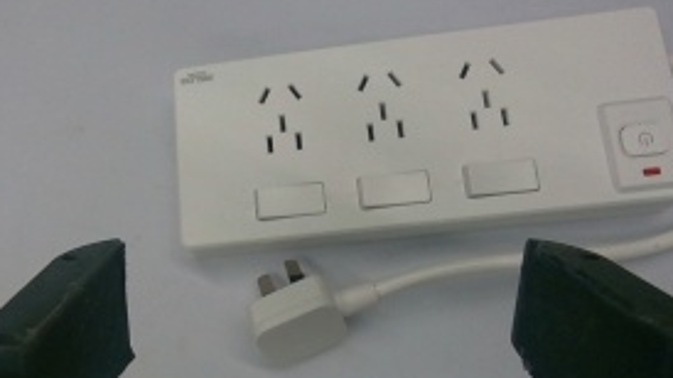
Which one would be bigger if you held them side by side, the white power strip or the plug? Answer: white power strip
The plug is where the white power strip has to end up. Which way does it move, left or right? Answer: left
in the picture, is the plug down or up relative to the white power strip? Answer: down
